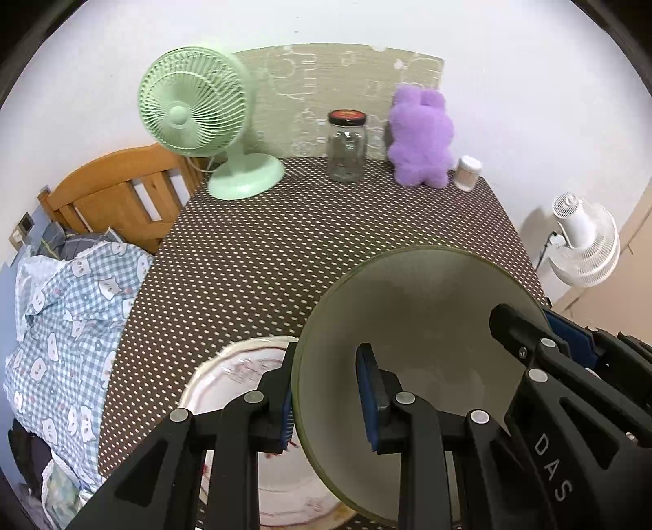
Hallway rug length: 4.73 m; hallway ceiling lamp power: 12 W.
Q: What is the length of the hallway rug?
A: 4.73 m
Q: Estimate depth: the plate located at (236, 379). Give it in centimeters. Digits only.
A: 22.3
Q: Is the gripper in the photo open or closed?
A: The gripper is open.
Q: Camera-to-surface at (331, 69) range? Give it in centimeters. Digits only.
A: 36.7
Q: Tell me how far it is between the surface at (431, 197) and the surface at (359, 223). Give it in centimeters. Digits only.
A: 18.3
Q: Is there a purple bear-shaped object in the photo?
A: Yes, there is a purple bear-shaped object in the photo.
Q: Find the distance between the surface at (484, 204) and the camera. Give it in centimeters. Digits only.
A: 45.5
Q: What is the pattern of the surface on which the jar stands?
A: The jar stands on a dark brown surface covered with small, light dots.
